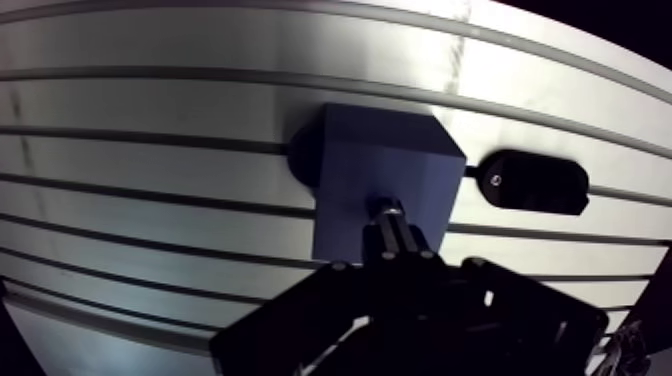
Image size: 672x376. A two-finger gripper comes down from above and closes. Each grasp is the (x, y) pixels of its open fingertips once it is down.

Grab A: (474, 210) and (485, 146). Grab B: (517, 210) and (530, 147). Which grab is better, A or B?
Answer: B

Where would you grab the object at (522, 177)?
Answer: [[535, 222], [554, 137]]

